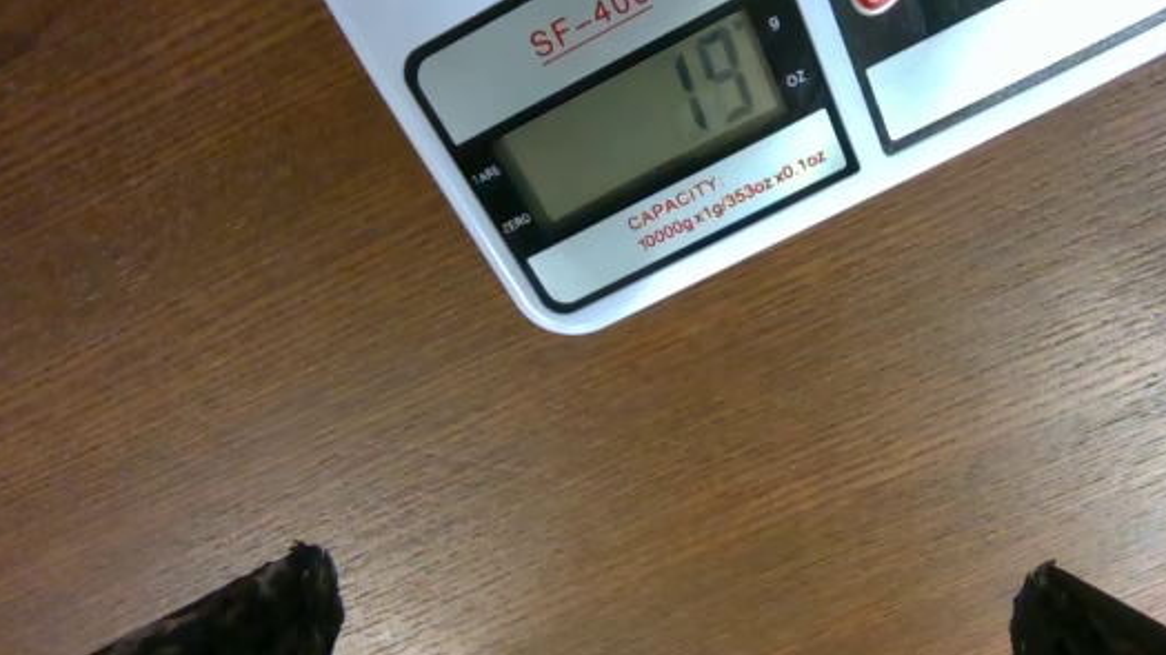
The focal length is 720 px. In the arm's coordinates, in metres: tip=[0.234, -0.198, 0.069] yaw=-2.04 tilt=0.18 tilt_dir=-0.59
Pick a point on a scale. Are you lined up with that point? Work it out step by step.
Scale: pixel (660, 98)
Spot straight below the gripper: (679, 393)
Error right in the picture: about -0.004 m
Error up in the picture: about 0.066 m
Picture right, in the arm's axes = (cos(yaw), sin(yaw)) = (cos(-2.04), sin(-2.04)) = (-0.452, -0.892)
Picture up, in the arm's axes = (-sin(yaw), cos(yaw)) = (0.892, -0.452)
Move = error right * picture right + error up * picture up = -0.004 * (-0.452, -0.892) + 0.066 * (0.892, -0.452) = (0.061, -0.026) m
New position = tip + move = (0.234, -0.198) + (0.061, -0.026) = (0.295, -0.224) m
Length of the move = sqrt(0.061^2 + (-0.026)^2) = 0.066 m
Lined up (within 0.02 m)? 0.066 >= 0.02, so no
